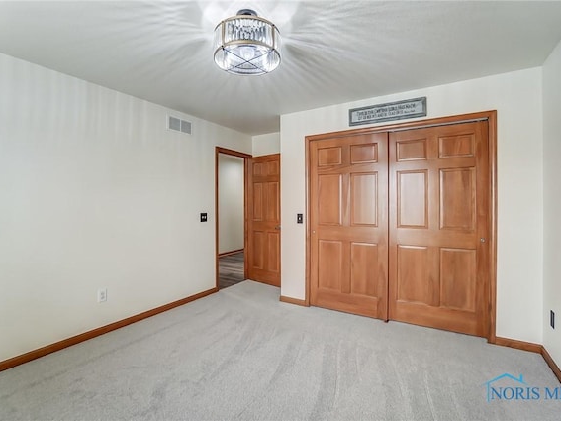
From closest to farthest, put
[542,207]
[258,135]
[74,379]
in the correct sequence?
[74,379]
[542,207]
[258,135]

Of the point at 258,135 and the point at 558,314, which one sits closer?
the point at 558,314

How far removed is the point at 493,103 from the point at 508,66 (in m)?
0.30

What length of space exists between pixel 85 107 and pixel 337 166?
2.70 meters

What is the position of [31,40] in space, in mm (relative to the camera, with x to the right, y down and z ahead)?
(-1777, -1212, 1952)

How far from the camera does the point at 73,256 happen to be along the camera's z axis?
2560 millimetres

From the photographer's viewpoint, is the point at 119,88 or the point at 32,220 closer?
the point at 32,220

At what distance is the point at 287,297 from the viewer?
3.69m

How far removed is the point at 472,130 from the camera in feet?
8.88

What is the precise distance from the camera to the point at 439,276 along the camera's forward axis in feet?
9.44

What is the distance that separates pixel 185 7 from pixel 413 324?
3.39 meters

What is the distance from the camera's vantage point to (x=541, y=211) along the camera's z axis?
2424 mm

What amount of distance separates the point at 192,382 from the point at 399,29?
111 inches

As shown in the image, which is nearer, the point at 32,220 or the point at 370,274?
the point at 32,220

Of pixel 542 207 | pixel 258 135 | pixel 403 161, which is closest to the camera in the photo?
pixel 542 207

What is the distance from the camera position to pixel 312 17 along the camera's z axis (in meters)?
1.73

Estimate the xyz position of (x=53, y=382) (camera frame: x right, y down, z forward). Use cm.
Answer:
(-163, 124, 197)

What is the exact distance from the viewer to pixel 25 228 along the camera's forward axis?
2.25 meters

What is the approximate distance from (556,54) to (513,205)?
3.88 ft

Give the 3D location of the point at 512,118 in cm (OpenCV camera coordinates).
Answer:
(206, -82, 253)

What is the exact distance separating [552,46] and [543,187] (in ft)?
3.56

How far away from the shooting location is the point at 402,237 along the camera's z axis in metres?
3.04

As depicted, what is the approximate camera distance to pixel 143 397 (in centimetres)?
183
